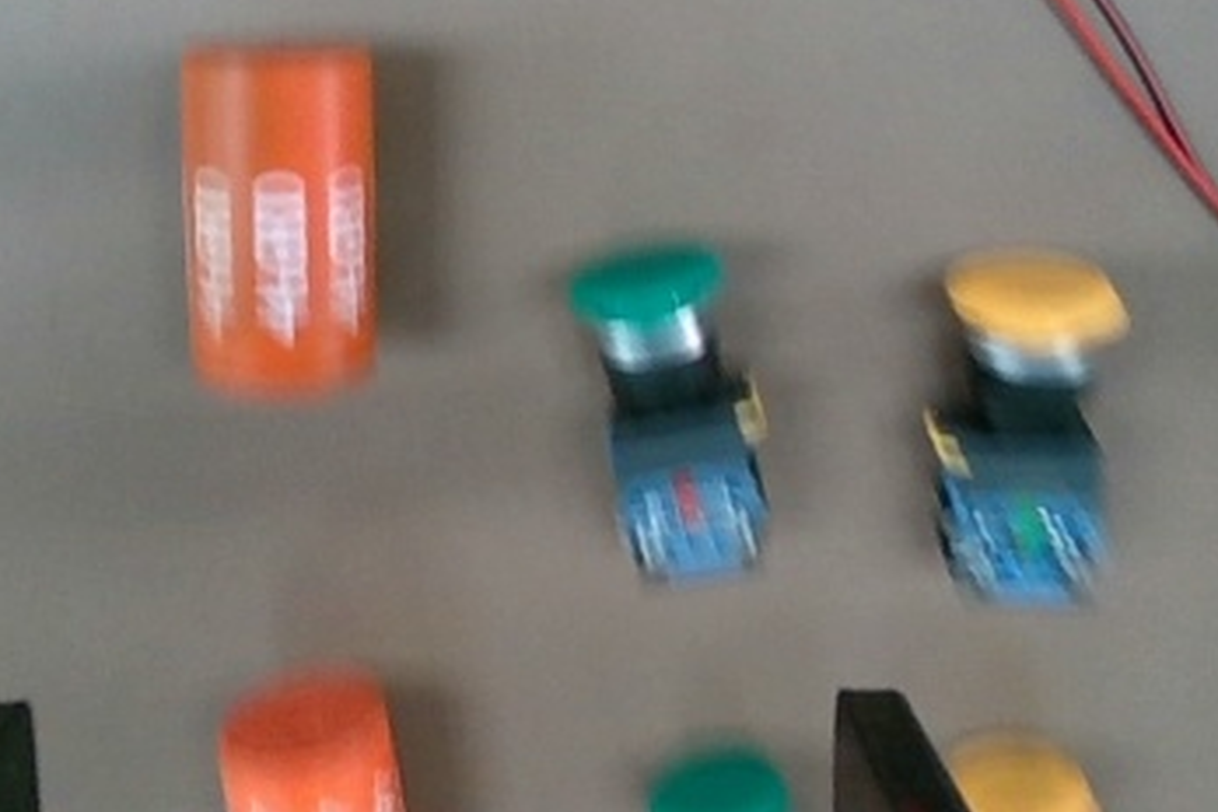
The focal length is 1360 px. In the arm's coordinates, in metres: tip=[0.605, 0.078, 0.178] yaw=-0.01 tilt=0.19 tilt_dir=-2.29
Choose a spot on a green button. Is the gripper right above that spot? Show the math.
Green button: pixel (652, 285)
Where the gripper would land: (572, 312)
Gap right in the image ≈ 0.019 m
Gap up in the image ≈ 0.007 m
Image right, in the arm's axes = (cos(yaw), sin(yaw)) = (cos(-0.01), sin(-0.01)) = (1.000, -0.010)
Image up, in the arm's axes = (-sin(yaw), cos(yaw)) = (0.010, 1.000)
Move = gap right × image right + gap up × image up = 0.019 × (1.000, -0.010) + 0.007 × (0.010, 1.000) = (0.019, 0.007) m
Goal = tip + move = (0.605, 0.078) + (0.019, 0.007) = (0.624, 0.085) m
Distance to move = √(0.019² + 0.007²) = 0.02025 m
Lined up (within 0.02 m)? 0.02025 ≥ 0.02, so no
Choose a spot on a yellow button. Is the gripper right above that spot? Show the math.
Yellow button: pixel (1034, 302)
Where the gripper would land: (572, 312)
Gap right in the image ≈ 0.107 m
Gap up in the image ≈ 0.003 m
Image right, in the arm's axes = (cos(yaw), sin(yaw)) = (cos(-0.01), sin(-0.01)) = (1.000, -0.010)
Image up, in the arm's axes = (-sin(yaw), cos(yaw)) = (0.010, 1.000)
Move = gap right × image right + gap up × image up = 0.107 × (1.000, -0.010) + 0.003 × (0.010, 1.000) = (0.107, 0.002) m
Goal = tip + move = (0.605, 0.078) + (0.107, 0.002) = (0.712, 0.080) m
Distance to move = √(0.107² + 0.002²) = 0.107 m
Lined up (within 0.02 m)? 0.107 ≥ 0.02, so no
